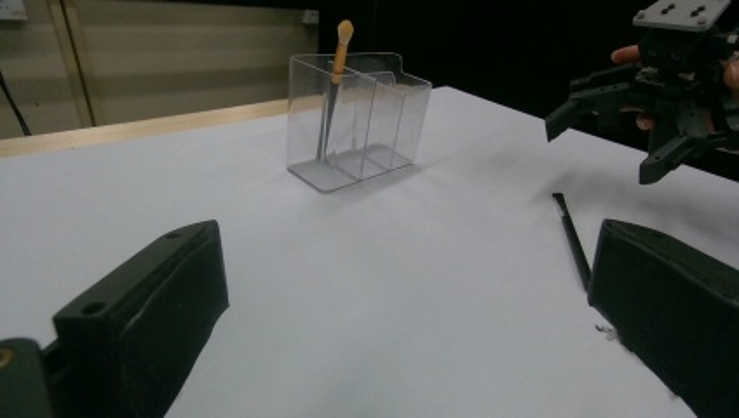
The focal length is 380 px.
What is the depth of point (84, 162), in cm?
31.2
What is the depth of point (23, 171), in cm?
28.8
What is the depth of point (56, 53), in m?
1.13
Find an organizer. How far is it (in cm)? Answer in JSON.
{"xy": [354, 117], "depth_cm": 30.6}
